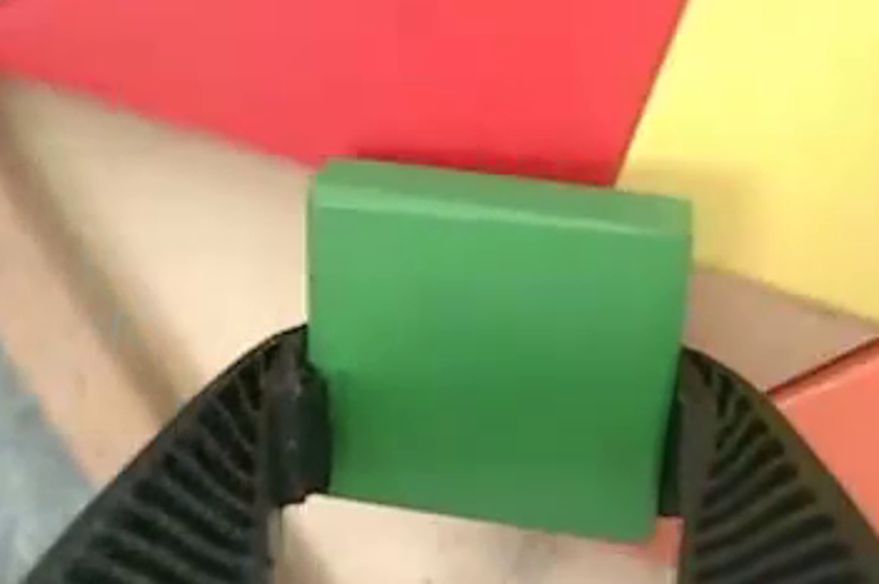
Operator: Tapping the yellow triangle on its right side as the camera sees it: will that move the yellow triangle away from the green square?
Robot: No
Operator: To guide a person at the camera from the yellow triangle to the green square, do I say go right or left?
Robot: Left
